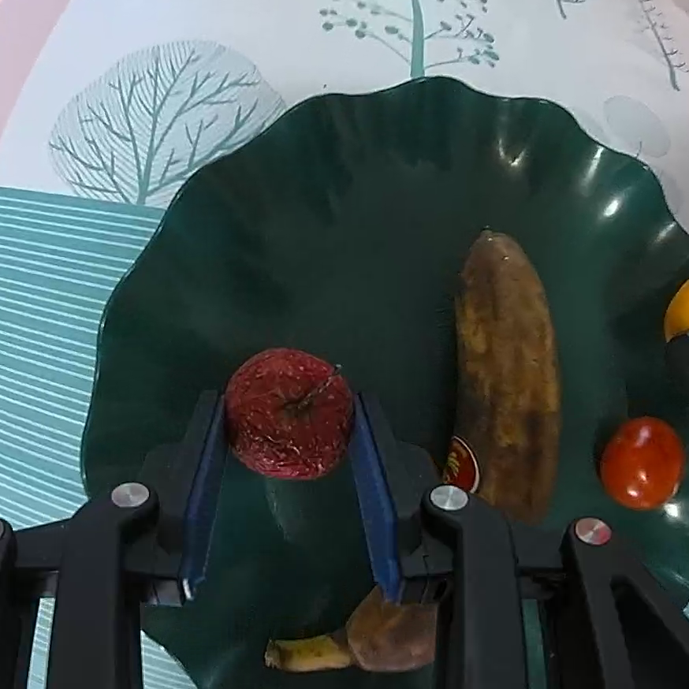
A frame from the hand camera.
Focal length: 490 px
the dark red apple at (290,405) width estimate (millimeters)	29
dist the dark red apple at (290,405) to the red tomato at (645,459) (millimeters)	124
the red tomato at (645,459) camera distance (millimeters)	120
the dark red apple at (290,405) camera depth (millimeters)	106
